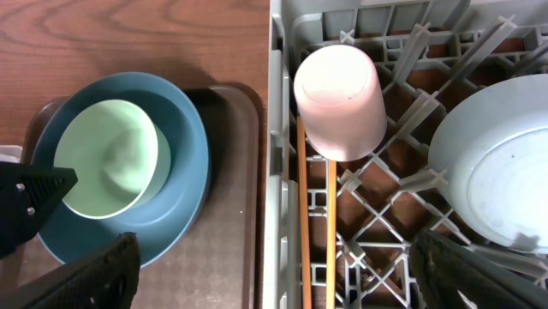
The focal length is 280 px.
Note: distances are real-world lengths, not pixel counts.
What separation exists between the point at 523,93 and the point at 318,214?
6.81 inches

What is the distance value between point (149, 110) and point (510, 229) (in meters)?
0.347

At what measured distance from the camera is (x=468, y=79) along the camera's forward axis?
10.51 inches

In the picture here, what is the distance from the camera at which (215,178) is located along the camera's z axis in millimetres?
303

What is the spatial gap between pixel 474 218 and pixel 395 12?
186 millimetres

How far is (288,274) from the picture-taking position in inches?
8.11

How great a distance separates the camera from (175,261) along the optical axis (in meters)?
0.293

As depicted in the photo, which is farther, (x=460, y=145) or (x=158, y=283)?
(x=158, y=283)

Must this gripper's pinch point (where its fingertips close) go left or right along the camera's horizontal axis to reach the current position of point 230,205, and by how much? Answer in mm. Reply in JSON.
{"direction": "left", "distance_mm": 43}

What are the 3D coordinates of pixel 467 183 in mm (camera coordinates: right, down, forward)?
(125, 19, 176)

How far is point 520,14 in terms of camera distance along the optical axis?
239 millimetres

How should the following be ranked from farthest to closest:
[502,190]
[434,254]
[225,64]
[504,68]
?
[225,64]
[504,68]
[502,190]
[434,254]

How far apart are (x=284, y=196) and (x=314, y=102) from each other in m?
0.069

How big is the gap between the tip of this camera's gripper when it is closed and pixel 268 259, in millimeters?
92

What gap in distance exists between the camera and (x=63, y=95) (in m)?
0.371

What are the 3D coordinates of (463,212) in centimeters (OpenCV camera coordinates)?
(13.2, 4.0, 18.8)

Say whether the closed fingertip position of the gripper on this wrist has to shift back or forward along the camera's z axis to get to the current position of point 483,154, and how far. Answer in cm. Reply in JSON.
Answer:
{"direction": "forward", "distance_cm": 7.2}

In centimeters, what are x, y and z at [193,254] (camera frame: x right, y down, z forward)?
(-8.2, 10.6, 29.0)

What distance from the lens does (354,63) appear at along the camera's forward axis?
0.188 meters

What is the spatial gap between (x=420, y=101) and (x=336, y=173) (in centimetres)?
9.8

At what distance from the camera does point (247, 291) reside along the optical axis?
0.272 meters

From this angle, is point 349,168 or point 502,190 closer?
point 502,190

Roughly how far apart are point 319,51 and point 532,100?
0.130m

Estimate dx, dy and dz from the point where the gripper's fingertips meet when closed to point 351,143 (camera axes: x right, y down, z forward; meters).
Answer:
(0.064, -0.042, 0.126)

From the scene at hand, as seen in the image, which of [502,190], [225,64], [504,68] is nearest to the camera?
[502,190]

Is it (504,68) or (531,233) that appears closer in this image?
(531,233)

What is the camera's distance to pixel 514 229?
0.583 ft
